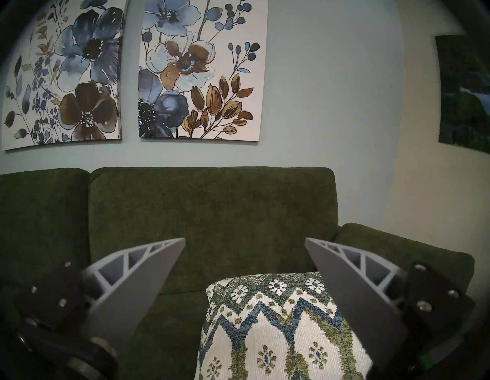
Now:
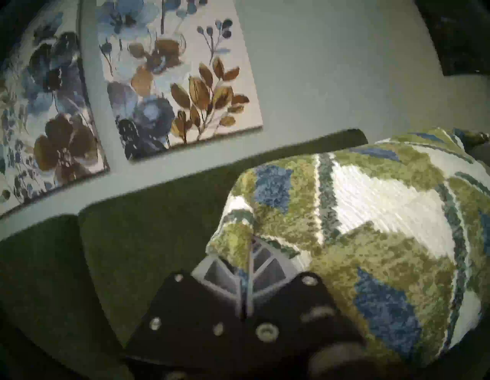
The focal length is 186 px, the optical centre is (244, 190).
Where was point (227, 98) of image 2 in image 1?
[236, 111]
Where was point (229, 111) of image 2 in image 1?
[234, 122]
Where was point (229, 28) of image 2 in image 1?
[255, 52]
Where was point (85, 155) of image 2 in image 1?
[104, 122]
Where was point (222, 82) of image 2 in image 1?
[235, 97]
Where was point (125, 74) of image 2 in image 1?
[157, 65]
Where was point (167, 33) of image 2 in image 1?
[202, 41]
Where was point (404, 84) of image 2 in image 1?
[400, 139]
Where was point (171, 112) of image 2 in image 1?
[186, 109]
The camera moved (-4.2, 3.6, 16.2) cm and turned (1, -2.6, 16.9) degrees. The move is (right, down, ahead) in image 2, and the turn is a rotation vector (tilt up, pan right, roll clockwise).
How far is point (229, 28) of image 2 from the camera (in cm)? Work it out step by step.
In image 1: (255, 52)
Lens distortion: too large to triangulate
Depth by eye ≈ 72.7 cm
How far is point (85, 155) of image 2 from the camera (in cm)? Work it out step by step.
In image 1: (104, 122)
Lens distortion: too large to triangulate
Depth by eye ≈ 67.0 cm
